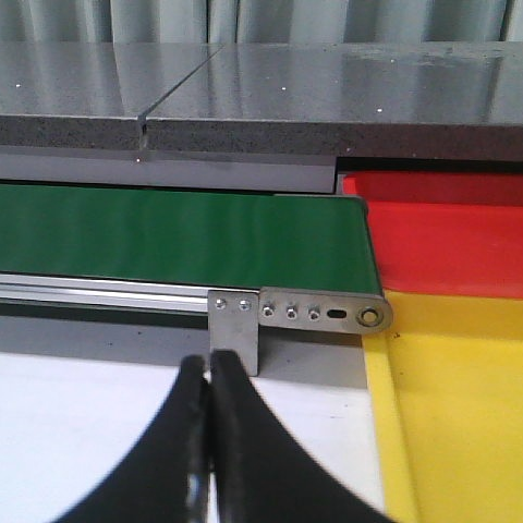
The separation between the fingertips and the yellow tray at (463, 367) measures thirty-one centimetres.
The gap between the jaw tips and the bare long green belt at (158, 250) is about twenty-eight centimetres.
